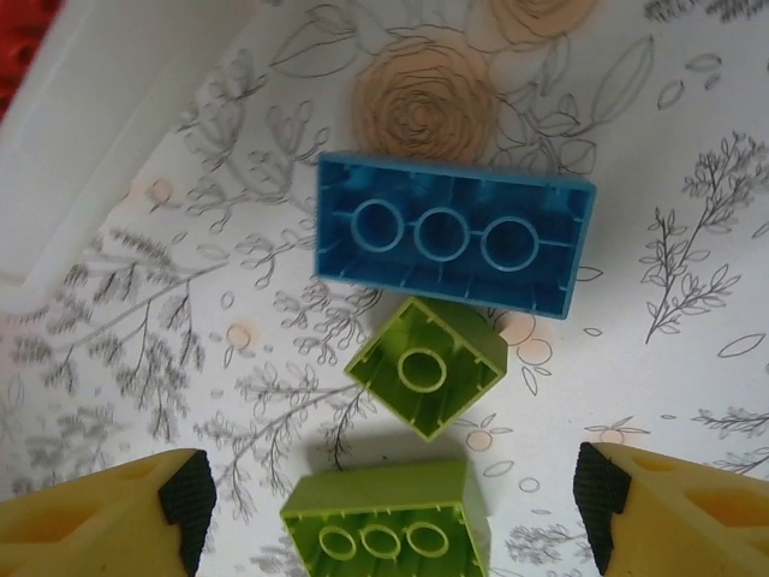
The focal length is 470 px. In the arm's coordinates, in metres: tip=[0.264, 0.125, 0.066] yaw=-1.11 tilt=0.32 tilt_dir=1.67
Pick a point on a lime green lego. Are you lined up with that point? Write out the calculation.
Lime green lego: at (406, 519)
Where the gripper would land: (431, 377)
Offset right in the picture ≈ -0.008 m
Offset up in the picture ≈ -0.054 m
Picture right, in the arm's axes = (cos(yaw), sin(yaw)) = (cos(-1.11), sin(-1.11)) = (0.445, -0.896)
Picture up, in the arm's axes = (-sin(yaw), cos(yaw)) = (0.896, 0.445)
Move = offset right × picture right + offset up × picture up = -0.008 × (0.445, -0.896) + (-0.054) × (0.896, 0.445) = (-0.052, -0.017) m
Target = tip + move = (0.264, 0.125) + (-0.052, -0.017) = (0.212, 0.108) m
Distance to move = √((-0.052)² + (-0.017)²) = 0.055 m
Lined up (within 0.02 m)? 0.055 ≥ 0.02, so no
